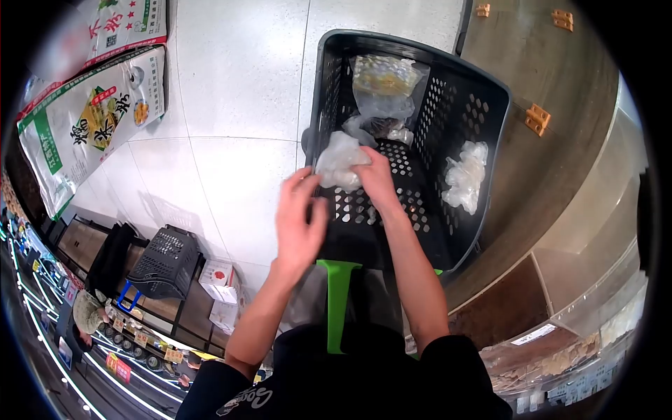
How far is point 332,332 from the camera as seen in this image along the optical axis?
38.8 cm

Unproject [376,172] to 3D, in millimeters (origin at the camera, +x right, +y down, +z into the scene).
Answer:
(91, -87, 366)

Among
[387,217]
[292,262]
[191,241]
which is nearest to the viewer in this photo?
[292,262]

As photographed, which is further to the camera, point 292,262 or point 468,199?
point 468,199

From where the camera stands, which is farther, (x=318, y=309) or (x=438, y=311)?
(x=318, y=309)

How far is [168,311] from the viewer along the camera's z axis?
1321 mm

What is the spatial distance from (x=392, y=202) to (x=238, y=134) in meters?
0.856

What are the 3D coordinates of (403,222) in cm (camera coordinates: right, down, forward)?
(13.4, 0.2, 35.5)

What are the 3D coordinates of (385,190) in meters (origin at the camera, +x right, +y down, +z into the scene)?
(0.105, -0.055, 0.362)

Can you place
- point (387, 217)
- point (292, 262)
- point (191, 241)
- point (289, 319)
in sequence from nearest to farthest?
1. point (292, 262)
2. point (387, 217)
3. point (289, 319)
4. point (191, 241)

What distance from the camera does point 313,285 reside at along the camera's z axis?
522 millimetres

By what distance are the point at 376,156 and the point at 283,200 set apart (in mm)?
197

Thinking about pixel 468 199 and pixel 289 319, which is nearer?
pixel 468 199

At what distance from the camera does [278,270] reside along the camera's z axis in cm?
30.9

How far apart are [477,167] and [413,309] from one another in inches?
12.34

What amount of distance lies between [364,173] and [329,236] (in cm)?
19.1

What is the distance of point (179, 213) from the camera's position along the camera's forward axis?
54.12 inches

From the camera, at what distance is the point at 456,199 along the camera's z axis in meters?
0.398

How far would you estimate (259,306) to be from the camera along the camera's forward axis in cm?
31.5

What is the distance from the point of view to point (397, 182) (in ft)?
2.122

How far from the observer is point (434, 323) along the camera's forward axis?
0.989ft

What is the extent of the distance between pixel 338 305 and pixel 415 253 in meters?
0.189

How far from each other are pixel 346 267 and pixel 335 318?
0.113 meters
